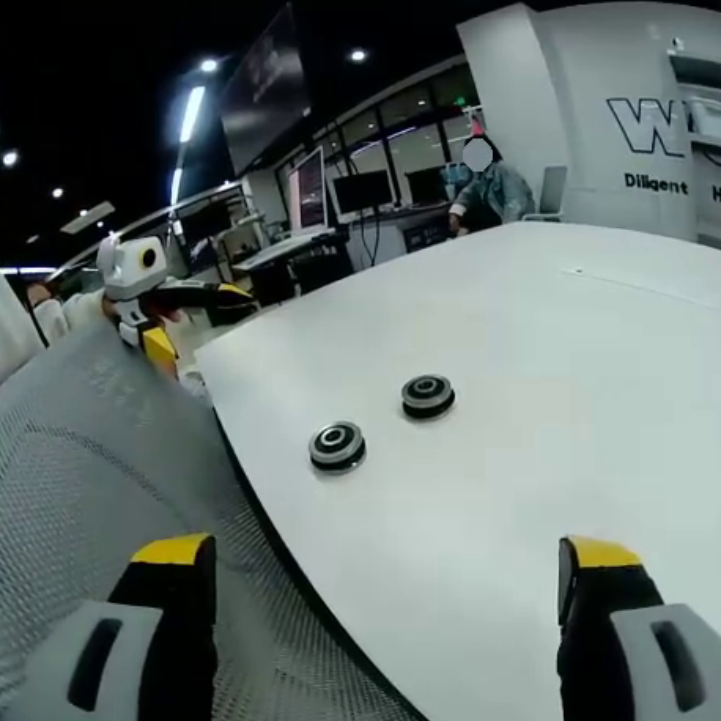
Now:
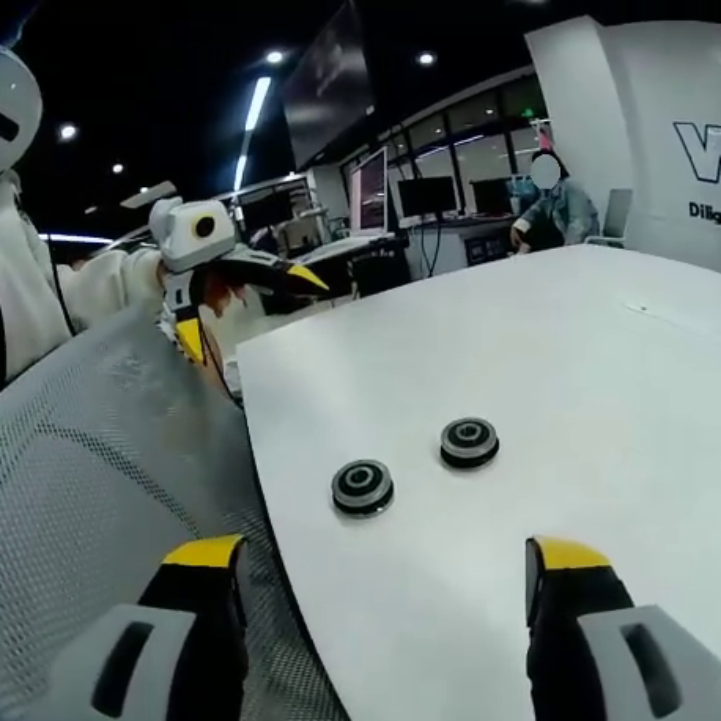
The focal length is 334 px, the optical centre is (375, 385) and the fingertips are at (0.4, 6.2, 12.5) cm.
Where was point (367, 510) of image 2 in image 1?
[342, 465]
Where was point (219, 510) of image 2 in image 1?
[203, 495]
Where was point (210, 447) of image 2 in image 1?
[185, 440]
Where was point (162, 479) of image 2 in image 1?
[146, 470]
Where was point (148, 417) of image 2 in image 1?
[126, 415]
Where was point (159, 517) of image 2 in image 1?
[149, 500]
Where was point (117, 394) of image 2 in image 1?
[95, 394]
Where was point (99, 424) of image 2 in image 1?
[83, 420]
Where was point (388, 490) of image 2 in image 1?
[360, 446]
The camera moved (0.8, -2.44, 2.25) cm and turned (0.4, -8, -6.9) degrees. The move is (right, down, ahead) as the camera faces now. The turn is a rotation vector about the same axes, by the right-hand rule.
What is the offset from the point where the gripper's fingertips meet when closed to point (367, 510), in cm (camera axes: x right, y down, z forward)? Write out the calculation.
Same point in image 1: (342, 465)
Lens distortion: too large to triangulate
Depth by eye ≈ 20.8 cm
Right of the camera ≈ -0.5 cm
Down from the camera ≈ 8.2 cm
Offset = (right, down, depth) - fingertips = (-0.5, 8.2, 20.8) - (0.4, 6.2, 12.5) = (-0.9, 2.0, 8.3) cm
Would closing now pinch that exact spot? no
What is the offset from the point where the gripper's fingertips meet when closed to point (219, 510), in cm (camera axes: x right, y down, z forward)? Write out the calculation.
Same point in image 1: (203, 495)
Lens distortion: too large to triangulate
Depth by eye ≈ 23.0 cm
Right of the camera ≈ -12.3 cm
Down from the camera ≈ 9.9 cm
Offset = (right, down, depth) - fingertips = (-12.3, 9.9, 23.0) - (0.4, 6.2, 12.5) = (-12.7, 3.7, 10.5) cm
Would closing now pinch that exact spot? no
